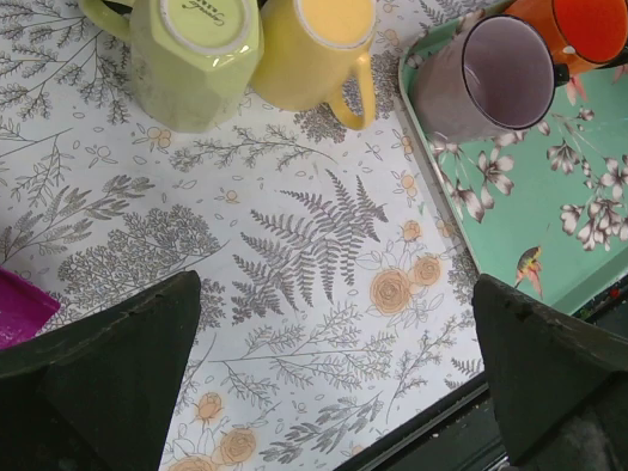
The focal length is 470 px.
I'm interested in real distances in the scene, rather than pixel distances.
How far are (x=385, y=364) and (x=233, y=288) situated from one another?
0.15 meters

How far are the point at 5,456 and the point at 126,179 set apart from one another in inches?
11.67

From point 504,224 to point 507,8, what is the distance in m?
0.20

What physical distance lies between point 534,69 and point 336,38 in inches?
7.25

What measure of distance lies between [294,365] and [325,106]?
214 millimetres

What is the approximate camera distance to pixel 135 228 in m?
0.34

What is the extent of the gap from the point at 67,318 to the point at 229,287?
0.364 ft

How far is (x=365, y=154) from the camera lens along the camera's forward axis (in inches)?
15.76

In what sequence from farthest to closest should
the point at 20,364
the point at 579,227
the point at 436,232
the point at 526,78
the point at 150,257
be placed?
1. the point at 579,227
2. the point at 436,232
3. the point at 526,78
4. the point at 150,257
5. the point at 20,364

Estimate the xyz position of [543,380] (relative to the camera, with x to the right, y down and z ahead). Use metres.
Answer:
(0.048, 0.030, 0.095)

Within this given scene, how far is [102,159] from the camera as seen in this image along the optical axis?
0.34 metres

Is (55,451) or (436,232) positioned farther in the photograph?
(436,232)

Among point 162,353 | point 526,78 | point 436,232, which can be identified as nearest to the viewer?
point 162,353

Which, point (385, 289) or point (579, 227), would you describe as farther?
point (579, 227)

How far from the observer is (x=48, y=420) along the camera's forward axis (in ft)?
0.25

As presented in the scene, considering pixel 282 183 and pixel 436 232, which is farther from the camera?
pixel 436 232

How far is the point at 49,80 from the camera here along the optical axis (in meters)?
0.32

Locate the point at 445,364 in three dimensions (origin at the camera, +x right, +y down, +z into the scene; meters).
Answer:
(0.122, 0.119, 0.427)

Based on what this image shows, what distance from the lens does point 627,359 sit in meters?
0.08

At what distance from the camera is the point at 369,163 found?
15.81 inches

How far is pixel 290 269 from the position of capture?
0.38 metres

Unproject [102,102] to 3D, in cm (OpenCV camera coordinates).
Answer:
(-15.0, -9.5, 33.5)

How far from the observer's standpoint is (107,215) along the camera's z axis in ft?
1.10
